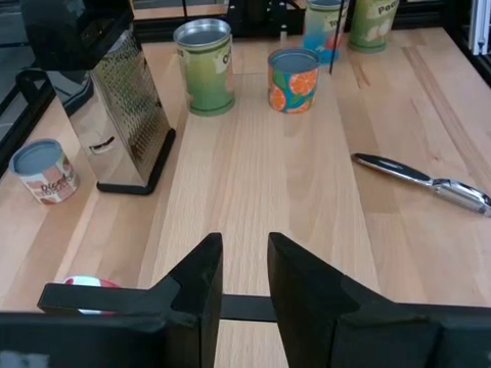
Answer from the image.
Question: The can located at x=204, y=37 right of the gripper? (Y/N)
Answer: N

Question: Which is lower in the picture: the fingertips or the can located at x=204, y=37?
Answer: the fingertips

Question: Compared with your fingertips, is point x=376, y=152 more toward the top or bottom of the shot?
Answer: top

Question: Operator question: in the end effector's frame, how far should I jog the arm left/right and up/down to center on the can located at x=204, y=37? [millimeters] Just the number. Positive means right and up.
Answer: (-21, 89)

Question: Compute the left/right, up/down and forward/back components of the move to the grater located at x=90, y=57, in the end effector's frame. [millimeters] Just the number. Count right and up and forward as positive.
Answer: (-120, 64, 220)

